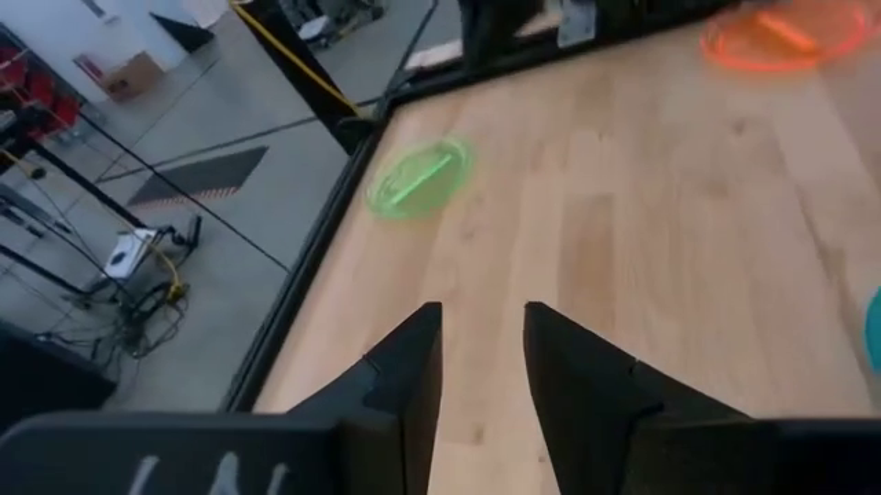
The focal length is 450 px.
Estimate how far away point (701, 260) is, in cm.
36.0
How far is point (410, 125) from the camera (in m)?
0.70
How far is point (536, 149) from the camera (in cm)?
53.8
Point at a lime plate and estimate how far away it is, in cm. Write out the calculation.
Position in the image: (420, 176)
Opposite edges: (378, 215), (465, 150)
Apparent span = sqrt((465 - 378)**2 + (215 - 150)**2) = 109 px
Real span ~ 14.5 cm
Distance = focal length * real span / apparent span = 450 * 14.5 / 109 = 59.9 cm
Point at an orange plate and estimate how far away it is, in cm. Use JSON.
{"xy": [778, 35], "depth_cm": 48.5}
